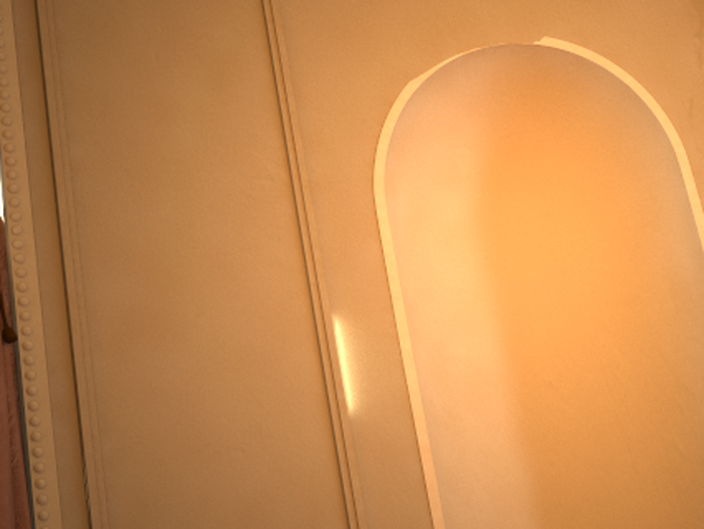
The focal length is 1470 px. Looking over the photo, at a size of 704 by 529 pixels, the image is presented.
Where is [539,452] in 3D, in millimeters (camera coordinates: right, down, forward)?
(577, 577, 4497)

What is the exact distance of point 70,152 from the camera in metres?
4.02

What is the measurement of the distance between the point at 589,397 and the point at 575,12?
1.20 meters

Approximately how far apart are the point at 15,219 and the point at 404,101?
3.88 ft

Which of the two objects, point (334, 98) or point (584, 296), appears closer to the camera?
point (334, 98)

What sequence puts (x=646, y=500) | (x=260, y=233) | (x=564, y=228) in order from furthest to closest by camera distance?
1. (x=564, y=228)
2. (x=646, y=500)
3. (x=260, y=233)

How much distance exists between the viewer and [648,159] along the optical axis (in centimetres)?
450

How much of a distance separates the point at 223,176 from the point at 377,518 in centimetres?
104

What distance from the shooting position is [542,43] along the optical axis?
447 centimetres

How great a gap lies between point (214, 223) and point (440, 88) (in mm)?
896

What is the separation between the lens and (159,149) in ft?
13.5

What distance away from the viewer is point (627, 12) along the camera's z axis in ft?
14.7

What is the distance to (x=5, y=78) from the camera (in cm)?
402

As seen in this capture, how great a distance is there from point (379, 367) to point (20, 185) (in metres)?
1.06

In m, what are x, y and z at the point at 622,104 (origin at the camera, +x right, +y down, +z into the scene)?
(0.84, -0.50, 4.50)

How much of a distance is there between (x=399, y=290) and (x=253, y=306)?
414mm

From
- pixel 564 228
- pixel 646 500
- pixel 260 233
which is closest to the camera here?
pixel 260 233

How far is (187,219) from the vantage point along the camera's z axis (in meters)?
4.08

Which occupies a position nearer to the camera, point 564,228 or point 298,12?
point 298,12

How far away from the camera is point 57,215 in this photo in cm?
394

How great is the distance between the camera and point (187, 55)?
4.26m

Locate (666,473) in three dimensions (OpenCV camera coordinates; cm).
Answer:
(95, 63, 438)
